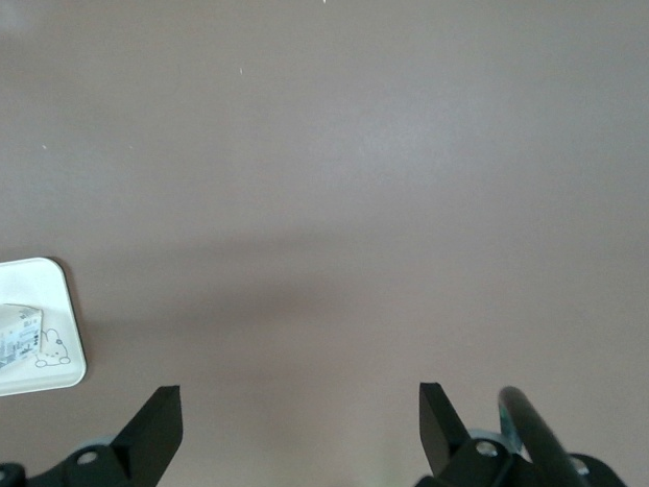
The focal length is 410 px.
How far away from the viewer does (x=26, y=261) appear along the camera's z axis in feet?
2.087

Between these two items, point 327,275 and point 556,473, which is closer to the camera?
point 556,473

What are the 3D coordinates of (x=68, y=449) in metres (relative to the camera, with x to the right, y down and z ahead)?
(-0.445, 0.359, 0.698)

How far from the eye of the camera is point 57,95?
60.4cm

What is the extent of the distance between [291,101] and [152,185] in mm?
248

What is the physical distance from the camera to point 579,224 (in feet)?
2.015

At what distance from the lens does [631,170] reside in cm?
59.9

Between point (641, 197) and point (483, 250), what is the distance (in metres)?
0.249

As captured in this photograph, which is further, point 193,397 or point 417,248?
point 193,397

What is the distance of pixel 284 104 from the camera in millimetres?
598

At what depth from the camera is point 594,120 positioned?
23.20 inches

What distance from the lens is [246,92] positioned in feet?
1.957

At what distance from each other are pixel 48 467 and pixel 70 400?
136 mm

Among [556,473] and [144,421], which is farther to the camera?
[144,421]

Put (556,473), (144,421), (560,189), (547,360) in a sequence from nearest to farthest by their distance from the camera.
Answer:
(556,473), (144,421), (560,189), (547,360)

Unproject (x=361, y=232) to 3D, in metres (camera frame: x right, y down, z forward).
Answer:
(0.057, -0.018, 0.625)

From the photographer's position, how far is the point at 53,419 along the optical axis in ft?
2.261

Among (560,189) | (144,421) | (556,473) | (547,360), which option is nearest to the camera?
(556,473)

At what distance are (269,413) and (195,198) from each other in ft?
1.230

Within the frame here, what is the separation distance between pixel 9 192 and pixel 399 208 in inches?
23.89

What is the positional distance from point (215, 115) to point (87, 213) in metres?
0.256

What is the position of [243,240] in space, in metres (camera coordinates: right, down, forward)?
(-0.126, -0.005, 0.632)

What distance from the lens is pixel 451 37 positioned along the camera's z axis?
0.576 meters
